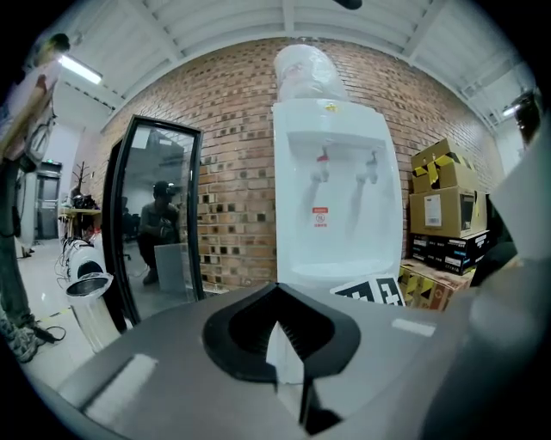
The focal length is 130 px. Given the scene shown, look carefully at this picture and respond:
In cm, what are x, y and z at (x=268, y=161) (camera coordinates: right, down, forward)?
(-3.4, -31.4, 66.4)

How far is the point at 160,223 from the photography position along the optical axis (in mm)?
460

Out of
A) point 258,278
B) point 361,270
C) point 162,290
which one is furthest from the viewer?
point 258,278

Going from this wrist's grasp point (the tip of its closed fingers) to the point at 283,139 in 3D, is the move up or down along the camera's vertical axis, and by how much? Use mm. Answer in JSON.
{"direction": "up", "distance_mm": 219}

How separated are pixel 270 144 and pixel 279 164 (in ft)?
1.689

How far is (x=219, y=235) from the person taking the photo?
0.702 metres

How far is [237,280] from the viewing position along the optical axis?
69.4cm

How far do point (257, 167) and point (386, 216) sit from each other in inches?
24.26

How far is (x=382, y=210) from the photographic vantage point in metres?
0.256

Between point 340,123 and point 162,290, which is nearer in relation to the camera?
point 340,123

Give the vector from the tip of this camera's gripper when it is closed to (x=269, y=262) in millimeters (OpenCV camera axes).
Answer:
(-37, 180, 561)

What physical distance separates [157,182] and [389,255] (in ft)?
2.782

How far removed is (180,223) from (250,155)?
0.503 m

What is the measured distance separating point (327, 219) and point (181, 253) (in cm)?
62.8

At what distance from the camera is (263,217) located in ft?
2.202

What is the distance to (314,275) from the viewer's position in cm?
22.5

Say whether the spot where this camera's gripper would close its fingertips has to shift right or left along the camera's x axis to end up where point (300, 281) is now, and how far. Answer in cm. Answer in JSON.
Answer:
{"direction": "right", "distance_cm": 4.2}

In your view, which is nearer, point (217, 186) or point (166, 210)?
point (166, 210)

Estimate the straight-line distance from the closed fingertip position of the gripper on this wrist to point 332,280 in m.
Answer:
0.161

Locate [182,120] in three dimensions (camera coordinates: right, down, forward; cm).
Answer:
(-71.7, -76.7, 73.1)

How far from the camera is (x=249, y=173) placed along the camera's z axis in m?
0.677

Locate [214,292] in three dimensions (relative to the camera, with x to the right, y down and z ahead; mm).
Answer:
(-371, 460, 702)

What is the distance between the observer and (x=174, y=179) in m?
0.499

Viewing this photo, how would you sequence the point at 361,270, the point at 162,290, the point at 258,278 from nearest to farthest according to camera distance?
the point at 361,270
the point at 162,290
the point at 258,278

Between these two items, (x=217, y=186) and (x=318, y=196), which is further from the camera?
(x=217, y=186)

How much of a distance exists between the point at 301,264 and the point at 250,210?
47.4 cm

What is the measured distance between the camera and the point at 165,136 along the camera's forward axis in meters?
0.444
